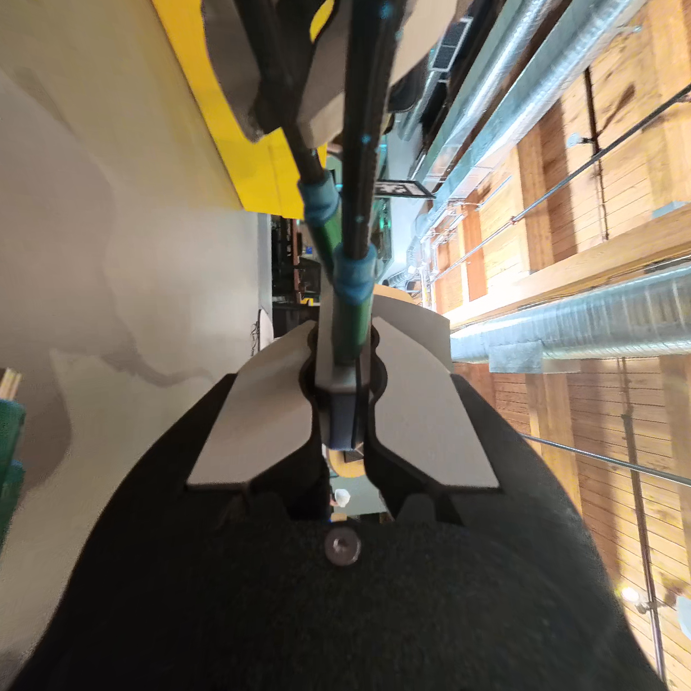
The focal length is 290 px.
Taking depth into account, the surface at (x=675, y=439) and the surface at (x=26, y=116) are 3.0 m apart.
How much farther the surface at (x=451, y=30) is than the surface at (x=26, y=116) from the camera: 3.7 m.
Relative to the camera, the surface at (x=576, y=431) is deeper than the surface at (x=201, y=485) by 3.0 m.
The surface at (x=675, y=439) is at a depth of 1.9 m.
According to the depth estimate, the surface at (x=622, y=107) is 2.5 m from the camera.
